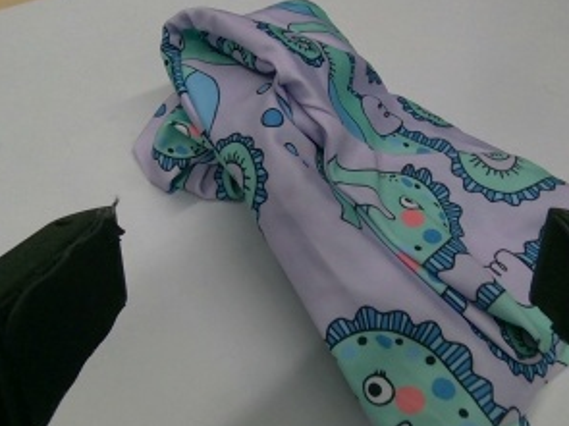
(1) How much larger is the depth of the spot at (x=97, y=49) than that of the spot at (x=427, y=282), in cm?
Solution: 11.2 centimetres
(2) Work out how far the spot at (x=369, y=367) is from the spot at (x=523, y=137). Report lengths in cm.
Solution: 18.1 centimetres
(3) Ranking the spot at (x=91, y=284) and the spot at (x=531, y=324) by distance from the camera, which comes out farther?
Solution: the spot at (x=531, y=324)
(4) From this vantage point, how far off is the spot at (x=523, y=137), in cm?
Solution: 23.5 centimetres
